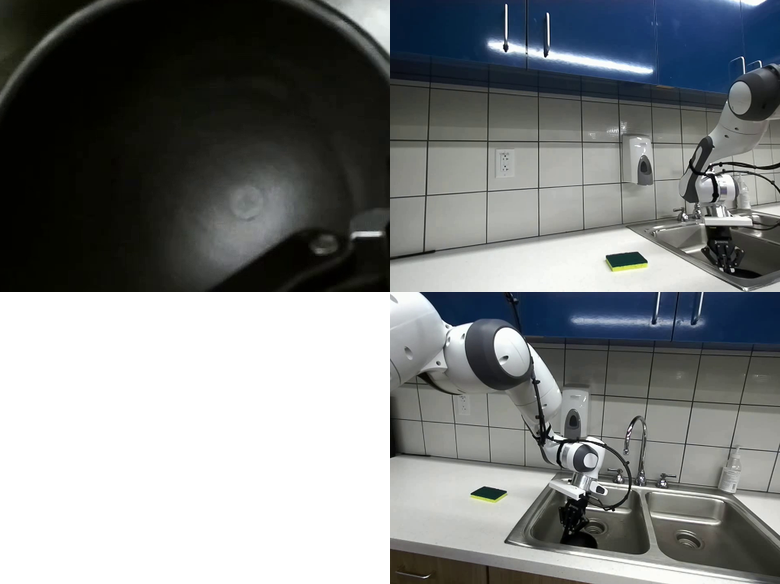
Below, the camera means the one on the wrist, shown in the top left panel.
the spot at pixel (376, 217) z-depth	5.4 inches
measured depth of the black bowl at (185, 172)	8.2 inches
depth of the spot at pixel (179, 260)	8.2 inches
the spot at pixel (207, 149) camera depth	8.2 inches
